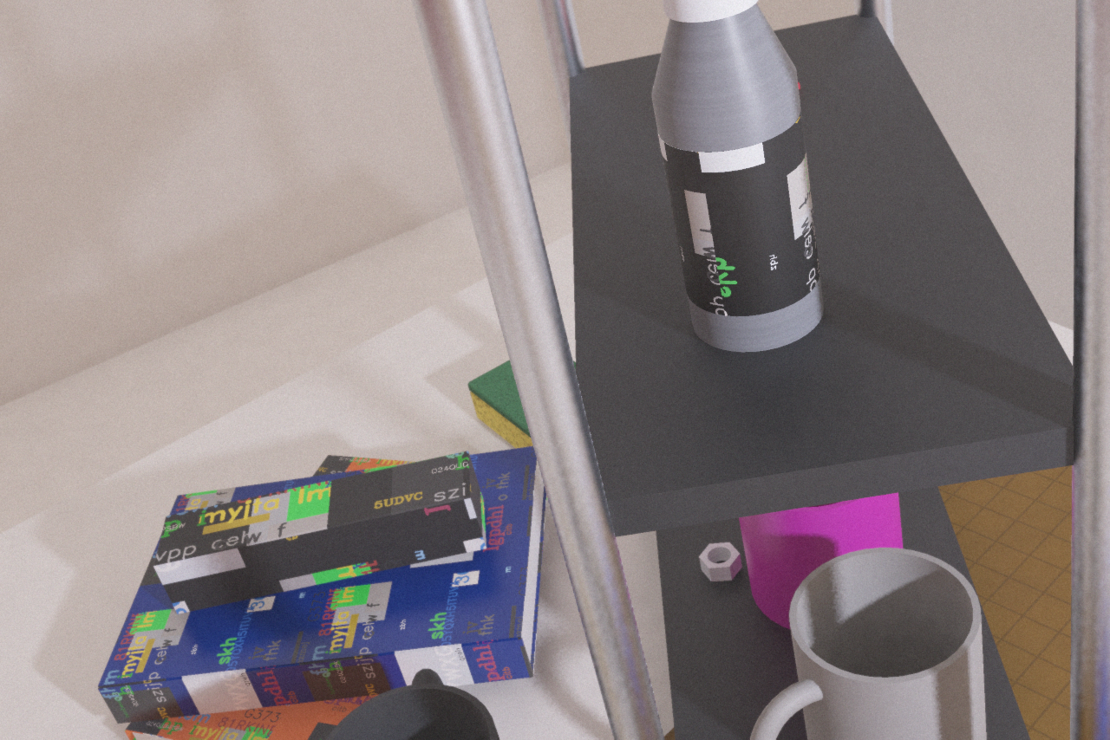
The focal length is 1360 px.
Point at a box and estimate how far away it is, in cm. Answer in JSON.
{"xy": [322, 533], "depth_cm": 73.8}
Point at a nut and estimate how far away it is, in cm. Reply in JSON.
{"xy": [718, 555], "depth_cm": 74.6}
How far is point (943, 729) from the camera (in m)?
0.554
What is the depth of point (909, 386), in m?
0.439
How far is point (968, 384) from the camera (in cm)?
43.4
